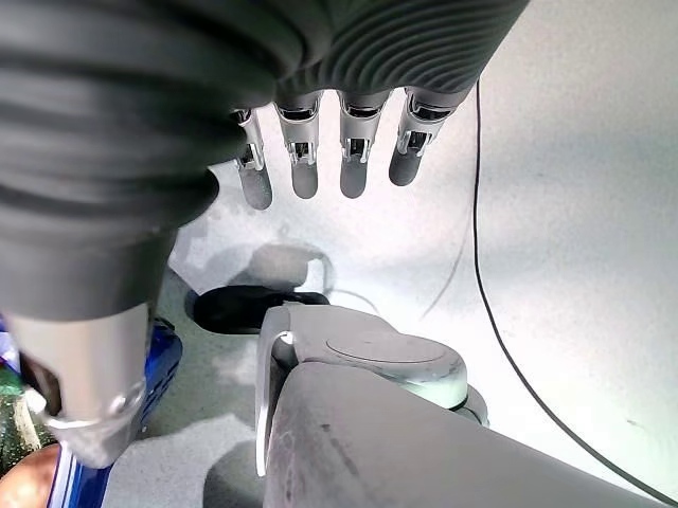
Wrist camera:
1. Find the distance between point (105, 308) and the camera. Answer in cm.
5.3
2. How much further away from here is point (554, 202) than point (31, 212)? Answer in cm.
56.5
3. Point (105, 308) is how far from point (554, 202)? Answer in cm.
72.8
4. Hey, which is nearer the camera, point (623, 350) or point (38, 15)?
point (38, 15)
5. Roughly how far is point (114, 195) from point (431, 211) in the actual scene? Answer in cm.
58.4
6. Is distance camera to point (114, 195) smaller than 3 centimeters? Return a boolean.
False
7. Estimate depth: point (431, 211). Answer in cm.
57.9
